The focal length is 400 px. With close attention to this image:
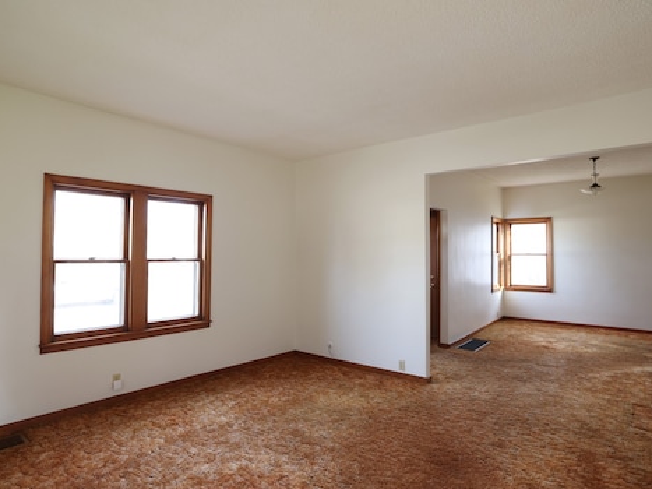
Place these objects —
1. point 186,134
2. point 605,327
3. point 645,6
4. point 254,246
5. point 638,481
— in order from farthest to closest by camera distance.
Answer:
point 605,327
point 254,246
point 186,134
point 638,481
point 645,6

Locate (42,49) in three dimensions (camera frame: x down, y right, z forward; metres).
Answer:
(-1.29, -1.88, 2.47)

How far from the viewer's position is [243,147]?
498 centimetres

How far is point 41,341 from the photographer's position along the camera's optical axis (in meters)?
3.15

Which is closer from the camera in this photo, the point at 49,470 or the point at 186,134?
the point at 49,470

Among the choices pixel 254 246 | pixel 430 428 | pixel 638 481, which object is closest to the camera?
pixel 638 481

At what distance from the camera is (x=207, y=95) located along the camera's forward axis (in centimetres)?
330

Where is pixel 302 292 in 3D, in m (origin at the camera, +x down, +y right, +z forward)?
(0.68, -0.36, 5.70)

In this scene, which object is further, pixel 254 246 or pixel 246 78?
pixel 254 246

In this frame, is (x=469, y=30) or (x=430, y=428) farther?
(x=430, y=428)

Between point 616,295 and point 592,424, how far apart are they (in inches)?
204

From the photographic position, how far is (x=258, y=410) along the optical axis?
369 centimetres

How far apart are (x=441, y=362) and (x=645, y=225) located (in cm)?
499

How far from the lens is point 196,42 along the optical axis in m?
2.46

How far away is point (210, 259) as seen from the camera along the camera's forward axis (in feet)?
15.0

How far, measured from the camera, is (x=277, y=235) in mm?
5511

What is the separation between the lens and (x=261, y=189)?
528 centimetres

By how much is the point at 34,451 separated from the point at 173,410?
112cm

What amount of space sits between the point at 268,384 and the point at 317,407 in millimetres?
775

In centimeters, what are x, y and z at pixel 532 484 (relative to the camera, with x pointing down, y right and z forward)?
(152, 129, 271)

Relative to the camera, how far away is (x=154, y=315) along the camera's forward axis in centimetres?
411

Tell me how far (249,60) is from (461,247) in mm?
5143

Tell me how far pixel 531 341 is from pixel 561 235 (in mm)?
2696
